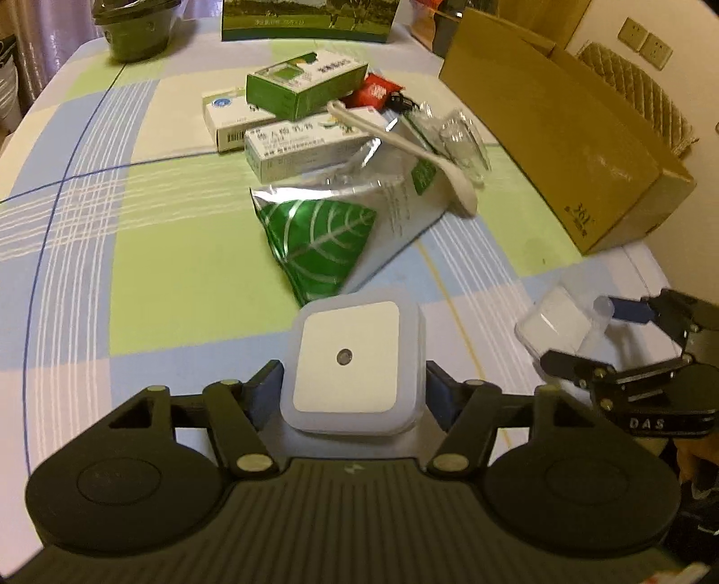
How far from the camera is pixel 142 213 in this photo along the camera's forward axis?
0.208 metres

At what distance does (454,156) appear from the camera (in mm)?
271

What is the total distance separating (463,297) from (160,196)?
0.237 metres

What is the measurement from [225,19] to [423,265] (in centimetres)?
45.0

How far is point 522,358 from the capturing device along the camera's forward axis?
21.1 cm

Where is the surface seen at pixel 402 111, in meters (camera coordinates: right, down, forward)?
(0.054, -0.193, 0.334)

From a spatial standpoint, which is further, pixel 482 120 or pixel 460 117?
pixel 482 120

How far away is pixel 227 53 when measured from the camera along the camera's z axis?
355 millimetres

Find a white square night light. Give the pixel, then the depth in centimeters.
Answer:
(351, 364), 13.3 centimeters

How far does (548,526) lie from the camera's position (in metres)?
0.038

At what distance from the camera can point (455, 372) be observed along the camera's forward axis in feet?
0.643

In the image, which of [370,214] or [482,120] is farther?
[482,120]

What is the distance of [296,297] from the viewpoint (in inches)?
7.44

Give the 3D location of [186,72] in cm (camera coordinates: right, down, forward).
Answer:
(-20.7, -26.5, 31.5)

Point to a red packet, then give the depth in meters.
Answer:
[375, 92], 0.310 meters

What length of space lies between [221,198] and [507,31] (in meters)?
0.367

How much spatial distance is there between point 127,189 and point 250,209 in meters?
0.109

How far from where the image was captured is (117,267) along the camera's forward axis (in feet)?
0.601

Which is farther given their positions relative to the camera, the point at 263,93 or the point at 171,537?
the point at 263,93
